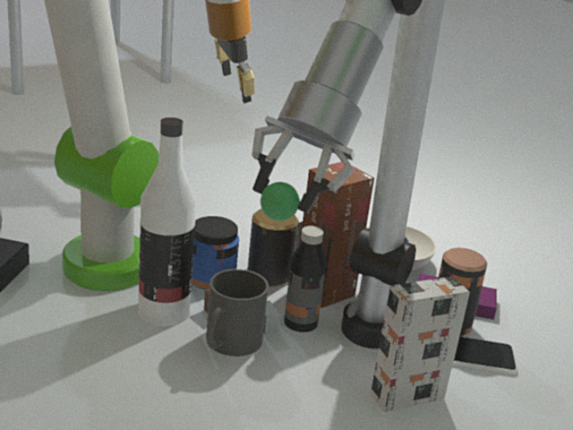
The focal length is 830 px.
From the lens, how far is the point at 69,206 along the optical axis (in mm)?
1500

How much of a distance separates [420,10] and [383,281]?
38.1 centimetres

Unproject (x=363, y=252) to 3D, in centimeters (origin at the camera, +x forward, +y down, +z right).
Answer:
(115.7, 5.2, 10.8)

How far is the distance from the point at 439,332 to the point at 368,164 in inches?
31.87

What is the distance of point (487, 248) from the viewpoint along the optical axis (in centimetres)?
151.9

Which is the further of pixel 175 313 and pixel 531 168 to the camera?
pixel 531 168

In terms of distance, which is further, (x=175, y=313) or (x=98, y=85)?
(x=175, y=313)

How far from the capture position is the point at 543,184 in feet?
5.948

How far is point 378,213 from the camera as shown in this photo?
1.126 m

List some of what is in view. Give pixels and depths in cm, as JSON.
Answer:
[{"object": "bottle", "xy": [166, 235], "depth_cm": 113.2}, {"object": "box", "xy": [418, 342], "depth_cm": 104.4}, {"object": "can", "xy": [272, 247], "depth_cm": 128.7}, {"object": "jar", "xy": [213, 248], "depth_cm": 125.8}]

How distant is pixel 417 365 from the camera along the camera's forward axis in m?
1.062

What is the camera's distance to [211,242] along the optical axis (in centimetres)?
125.6

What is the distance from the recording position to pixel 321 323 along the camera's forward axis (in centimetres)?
124.6

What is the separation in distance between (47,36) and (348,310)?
1597 mm

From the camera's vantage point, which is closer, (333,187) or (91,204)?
(333,187)

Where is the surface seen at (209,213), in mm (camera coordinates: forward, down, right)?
(1531, -2, -141)

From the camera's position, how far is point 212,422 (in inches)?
40.50

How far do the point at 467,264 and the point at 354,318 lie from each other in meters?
0.181
